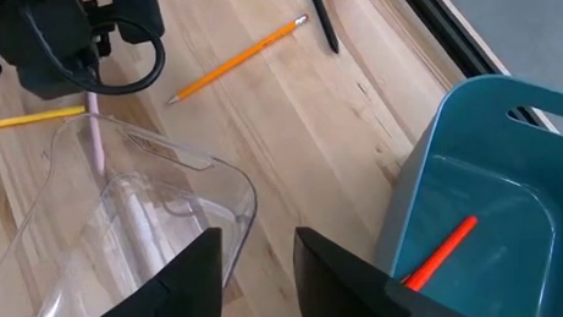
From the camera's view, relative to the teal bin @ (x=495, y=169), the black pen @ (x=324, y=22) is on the left.
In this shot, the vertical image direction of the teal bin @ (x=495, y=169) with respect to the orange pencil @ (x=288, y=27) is down.
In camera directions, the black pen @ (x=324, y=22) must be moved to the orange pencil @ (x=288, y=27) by 0.041 metres to the left, 0.006 metres down and 0.000 metres forward.
